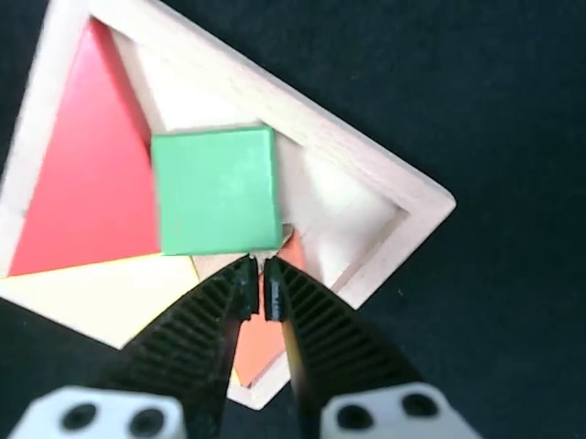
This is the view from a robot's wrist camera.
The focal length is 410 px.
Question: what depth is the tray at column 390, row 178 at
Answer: 13 centimeters

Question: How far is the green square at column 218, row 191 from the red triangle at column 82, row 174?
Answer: 4 centimeters

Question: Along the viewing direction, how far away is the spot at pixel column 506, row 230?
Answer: 14 centimeters

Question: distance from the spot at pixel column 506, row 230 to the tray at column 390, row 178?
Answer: 5 centimeters

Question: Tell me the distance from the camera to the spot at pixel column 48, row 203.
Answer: 13 centimeters

